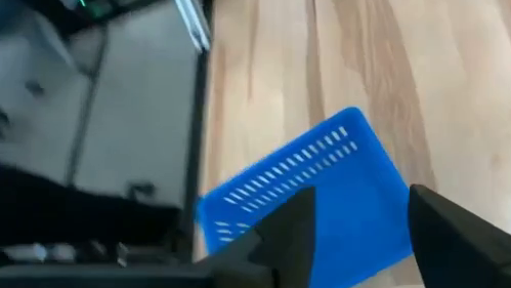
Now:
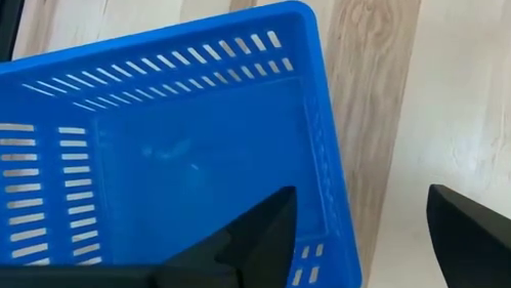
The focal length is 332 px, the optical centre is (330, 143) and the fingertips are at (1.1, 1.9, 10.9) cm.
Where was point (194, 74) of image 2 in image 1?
[302, 168]
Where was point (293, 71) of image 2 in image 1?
[357, 149]
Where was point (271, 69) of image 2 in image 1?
[345, 151]
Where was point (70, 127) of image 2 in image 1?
[241, 223]
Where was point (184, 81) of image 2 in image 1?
[300, 174]
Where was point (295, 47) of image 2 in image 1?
[356, 132]
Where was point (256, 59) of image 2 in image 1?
[336, 147]
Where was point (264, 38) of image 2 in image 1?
[338, 132]
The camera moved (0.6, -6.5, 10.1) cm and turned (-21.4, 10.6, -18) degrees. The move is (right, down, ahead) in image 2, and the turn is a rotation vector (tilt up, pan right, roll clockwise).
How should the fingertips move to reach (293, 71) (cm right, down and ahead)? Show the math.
In image 1: (357, 149)
Lens distortion: small
Corrected for the turn = (357, 149) rotated by (21.4, -10.6, 18) degrees = (313, 20)
Shift in y = 20 − 71 = -51 px
Pixels from centre = 20 − 143 = -123 px
Depth = (focal length × move down − pixels from centre × move ahead) ÷ shift = (332 × (-6.5) − (-123) × 10.1) ÷ (-51) = (-2158 − (-1242.3)) ÷ (-51) = -915.7 ÷ (-51) = 18.0 cm
Right of the camera = (x − centre x) × depth ÷ focal length = (293 − 330) × 18.0 ÷ 332 = -2.0 cm
Down from the camera = (y − centre y) × depth ÷ focal length = (71 − 143) × 18.0 ÷ 332 = -3.9 cm
Offset = (right, down, depth) − fingertips = (-2.0, -3.9, 18.0) − (1.1, 1.9, 10.9) = (-3.1, -5.8, 7.1) cm
Between the fingers? no
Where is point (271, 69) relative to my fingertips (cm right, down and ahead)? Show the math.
In image 1: (345, 151)
Lens distortion: small
Corrected for the turn = (345, 151) rotated by (21.4, -10.6, 18) degrees = (300, 18)
Shift in y = 18 − 69 = -51 px
Pixels from centre = 18 − 143 = -125 px
Depth = (focal length × move down − pixels from centre × move ahead) ÷ shift = (332 × (-6.5) − (-125) × 10.1) ÷ (-51) = (-2158 − (-1262.5)) ÷ (-51) = -895.5 ÷ (-51) = 17.6 cm
Right of the camera = (x − centre x) × depth ÷ focal length = (271 − 330) × 17.6 ÷ 332 = -3.1 cm
Down from the camera = (y − centre y) × depth ÷ focal length = (69 − 143) × 17.6 ÷ 332 = -3.9 cm
Offset = (right, down, depth) − fingertips = (-3.1, -3.9, 17.6) − (1.1, 1.9, 10.9) = (-4.2, -5.8, 6.7) cm
Between the fingers? no
